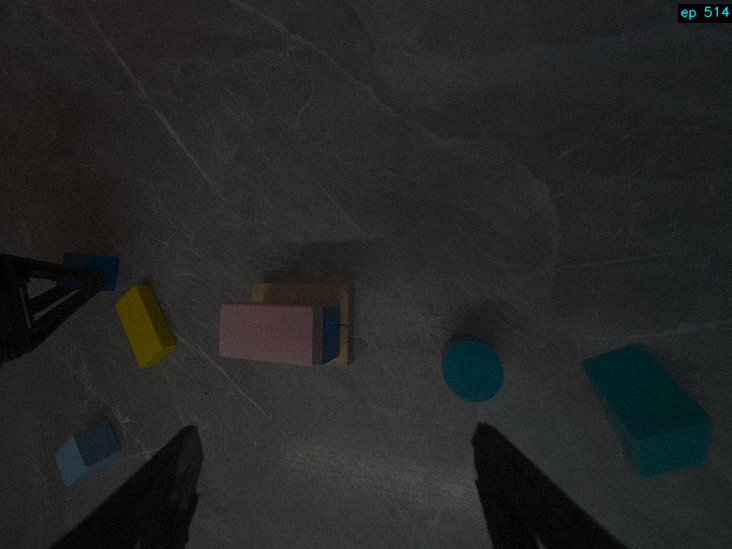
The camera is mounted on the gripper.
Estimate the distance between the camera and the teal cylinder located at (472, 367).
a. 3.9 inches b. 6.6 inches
b
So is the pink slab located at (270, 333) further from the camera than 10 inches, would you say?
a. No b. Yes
a
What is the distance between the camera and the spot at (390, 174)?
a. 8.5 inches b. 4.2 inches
a
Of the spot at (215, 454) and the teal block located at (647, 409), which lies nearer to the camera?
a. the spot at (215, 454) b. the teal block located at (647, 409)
b
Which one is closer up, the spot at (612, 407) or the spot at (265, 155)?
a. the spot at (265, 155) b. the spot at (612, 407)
b
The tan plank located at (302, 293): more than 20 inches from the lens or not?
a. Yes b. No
b
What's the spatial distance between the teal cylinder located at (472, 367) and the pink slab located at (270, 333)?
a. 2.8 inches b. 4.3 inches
b
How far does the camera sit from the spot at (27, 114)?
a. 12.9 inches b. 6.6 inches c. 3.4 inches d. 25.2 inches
a
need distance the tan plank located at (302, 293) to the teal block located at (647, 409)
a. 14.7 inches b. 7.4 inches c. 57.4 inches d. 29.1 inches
b
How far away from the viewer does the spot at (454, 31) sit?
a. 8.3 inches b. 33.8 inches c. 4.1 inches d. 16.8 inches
a
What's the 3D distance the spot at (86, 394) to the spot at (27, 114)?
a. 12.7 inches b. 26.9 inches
a
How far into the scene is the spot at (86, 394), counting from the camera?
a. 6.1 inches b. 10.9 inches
b
